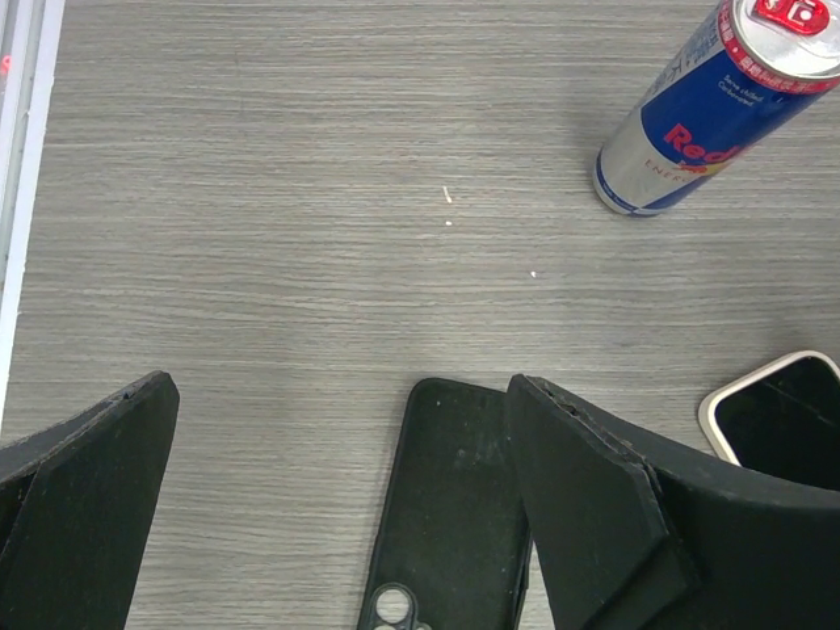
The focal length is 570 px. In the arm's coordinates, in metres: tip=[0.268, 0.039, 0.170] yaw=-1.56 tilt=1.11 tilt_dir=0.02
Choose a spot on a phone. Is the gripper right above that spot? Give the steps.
Phone: pixel (788, 425)
Going straight down, the gripper lands at: (362, 421)
Offset right in the image ≈ 0.220 m
Offset up in the image ≈ -0.004 m
Image right, in the arm's axes = (cos(yaw), sin(yaw)) = (cos(-1.56), sin(-1.56)) = (0.011, -1.000)
Image up, in the arm's axes = (-sin(yaw), cos(yaw)) = (1.000, 0.011)
Move = offset right × image right + offset up × image up = 0.220 × (0.011, -1.000) + (-0.004) × (1.000, 0.011) = (-0.002, -0.220) m
Goal = tip + move = (0.268, 0.039) + (-0.002, -0.220) = (0.266, -0.181) m
Length of the move = √((-0.002)² + (-0.220)²) = 0.220 m
Lined up (within 0.02 m)? 0.220 ≥ 0.02, so no
